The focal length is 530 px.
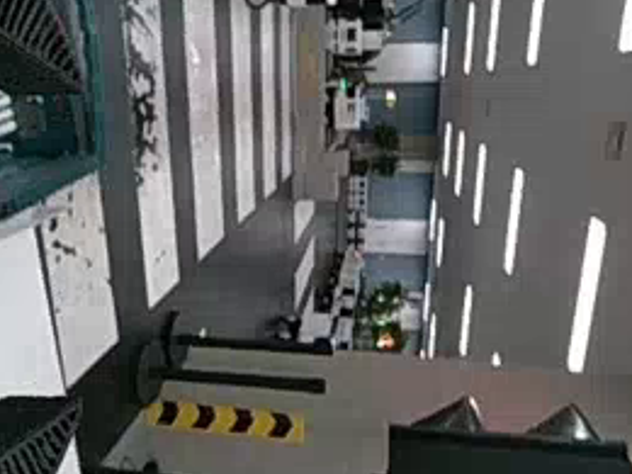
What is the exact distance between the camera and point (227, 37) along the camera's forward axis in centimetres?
365.9

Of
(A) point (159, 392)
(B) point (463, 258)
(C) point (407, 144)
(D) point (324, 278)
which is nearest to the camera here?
(A) point (159, 392)

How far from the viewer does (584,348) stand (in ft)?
13.44

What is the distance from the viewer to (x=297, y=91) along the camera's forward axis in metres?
6.54

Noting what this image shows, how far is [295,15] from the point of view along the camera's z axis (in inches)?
244.96

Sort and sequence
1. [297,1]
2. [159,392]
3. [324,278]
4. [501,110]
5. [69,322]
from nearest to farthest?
[69,322] < [159,392] < [297,1] < [501,110] < [324,278]

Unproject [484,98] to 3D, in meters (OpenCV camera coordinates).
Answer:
(2.573, -2.131, 8.322)

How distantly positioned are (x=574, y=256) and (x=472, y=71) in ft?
19.53

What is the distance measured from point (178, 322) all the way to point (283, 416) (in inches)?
33.64

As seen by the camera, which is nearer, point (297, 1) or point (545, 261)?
point (297, 1)

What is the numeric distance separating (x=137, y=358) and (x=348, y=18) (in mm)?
7477

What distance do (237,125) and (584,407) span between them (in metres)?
2.87

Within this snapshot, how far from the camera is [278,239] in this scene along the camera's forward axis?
5862 millimetres

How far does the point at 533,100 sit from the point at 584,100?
149.1cm

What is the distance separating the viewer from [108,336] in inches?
85.44

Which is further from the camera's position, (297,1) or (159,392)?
(297,1)

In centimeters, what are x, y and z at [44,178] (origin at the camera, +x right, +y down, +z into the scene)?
(-17.0, -3.7, 31.8)

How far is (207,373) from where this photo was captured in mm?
2482

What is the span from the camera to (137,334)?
245.3 cm

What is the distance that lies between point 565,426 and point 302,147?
5.49m

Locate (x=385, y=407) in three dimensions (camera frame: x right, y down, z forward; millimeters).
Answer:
(342, 858, 2664)

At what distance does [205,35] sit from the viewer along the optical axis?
321.0 cm

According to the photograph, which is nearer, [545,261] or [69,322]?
[69,322]
